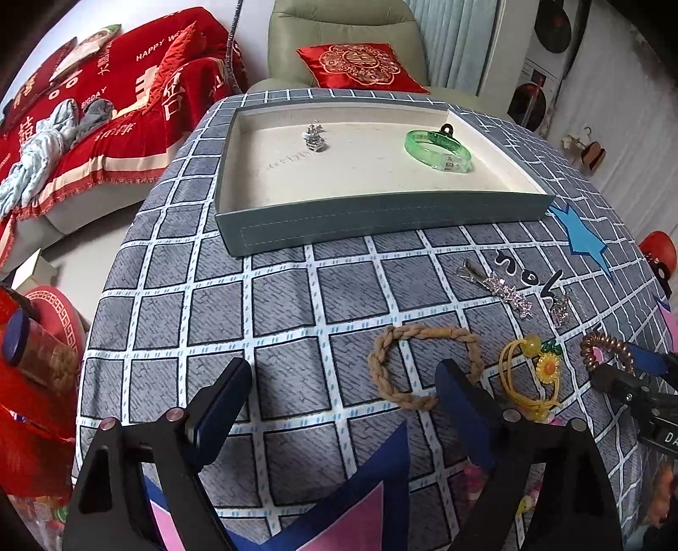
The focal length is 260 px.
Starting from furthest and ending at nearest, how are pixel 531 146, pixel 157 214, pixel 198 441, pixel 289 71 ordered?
pixel 289 71 → pixel 531 146 → pixel 157 214 → pixel 198 441

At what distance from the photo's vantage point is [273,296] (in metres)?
0.14

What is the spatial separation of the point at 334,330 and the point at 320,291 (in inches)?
0.96

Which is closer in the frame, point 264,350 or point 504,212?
point 264,350

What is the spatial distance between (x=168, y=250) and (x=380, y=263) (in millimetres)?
149

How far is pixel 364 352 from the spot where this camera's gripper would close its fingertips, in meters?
0.01

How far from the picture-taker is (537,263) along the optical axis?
0.572ft

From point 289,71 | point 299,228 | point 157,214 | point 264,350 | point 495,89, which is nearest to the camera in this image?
point 264,350

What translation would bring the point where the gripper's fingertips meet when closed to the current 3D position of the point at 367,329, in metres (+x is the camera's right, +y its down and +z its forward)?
(0.013, -0.014, 0.002)

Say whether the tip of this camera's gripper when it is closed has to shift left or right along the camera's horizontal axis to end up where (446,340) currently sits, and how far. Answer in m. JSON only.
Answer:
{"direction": "right", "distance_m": 0.057}

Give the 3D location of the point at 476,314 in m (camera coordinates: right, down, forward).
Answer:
(0.081, 0.015, 0.142)

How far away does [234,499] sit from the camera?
82 mm

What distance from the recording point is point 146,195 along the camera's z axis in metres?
0.79

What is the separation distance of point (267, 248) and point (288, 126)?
20.6 centimetres

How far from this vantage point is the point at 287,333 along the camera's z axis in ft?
0.43

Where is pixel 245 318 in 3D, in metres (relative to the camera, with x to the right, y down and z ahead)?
(-0.052, 0.016, 0.134)

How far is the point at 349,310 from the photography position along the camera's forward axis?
13.9 centimetres

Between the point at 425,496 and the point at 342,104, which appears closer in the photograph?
the point at 425,496

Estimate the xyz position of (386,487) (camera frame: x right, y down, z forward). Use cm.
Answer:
(1.9, 8.7, 9.0)

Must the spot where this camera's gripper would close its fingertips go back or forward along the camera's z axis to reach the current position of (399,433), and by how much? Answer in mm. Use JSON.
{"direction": "back", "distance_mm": 26}

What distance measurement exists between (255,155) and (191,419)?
23.3 cm

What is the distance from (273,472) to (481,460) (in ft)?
0.28

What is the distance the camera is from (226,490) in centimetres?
8.4

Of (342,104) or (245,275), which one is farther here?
(342,104)

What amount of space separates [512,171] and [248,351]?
0.31 m

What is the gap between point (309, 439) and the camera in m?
0.10

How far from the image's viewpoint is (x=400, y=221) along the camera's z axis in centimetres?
16.5
